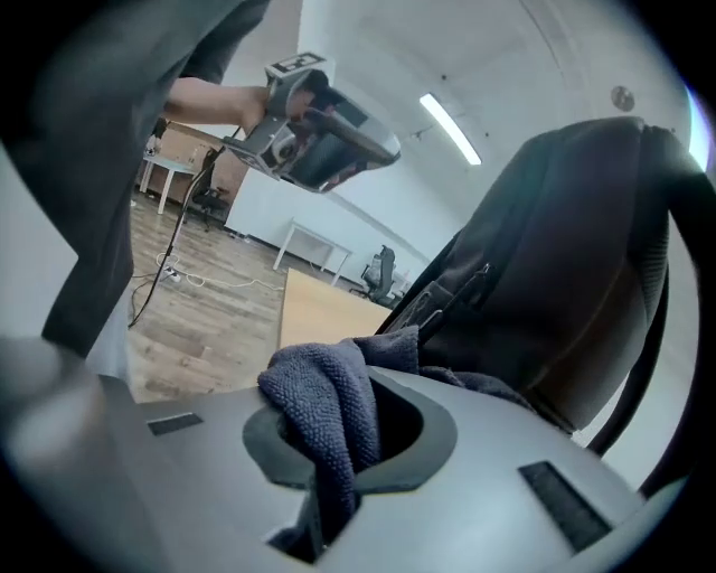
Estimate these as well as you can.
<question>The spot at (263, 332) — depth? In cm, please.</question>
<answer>120.5</answer>
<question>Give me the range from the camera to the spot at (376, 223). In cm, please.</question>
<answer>345.4</answer>
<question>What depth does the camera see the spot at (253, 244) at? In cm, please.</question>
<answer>273.7</answer>
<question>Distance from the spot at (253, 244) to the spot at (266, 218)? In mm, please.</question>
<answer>541</answer>
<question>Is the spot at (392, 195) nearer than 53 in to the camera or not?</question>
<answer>No</answer>
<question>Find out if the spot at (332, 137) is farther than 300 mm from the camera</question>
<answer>No</answer>
